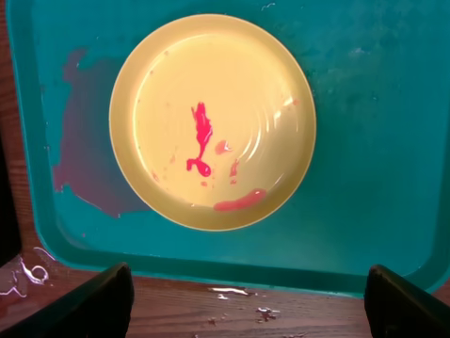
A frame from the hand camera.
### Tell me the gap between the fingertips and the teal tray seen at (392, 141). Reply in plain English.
Distance is 21.2 centimeters.

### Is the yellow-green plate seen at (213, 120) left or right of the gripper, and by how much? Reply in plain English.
It's 3.3 centimeters left.

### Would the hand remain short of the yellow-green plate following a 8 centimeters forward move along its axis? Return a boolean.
true

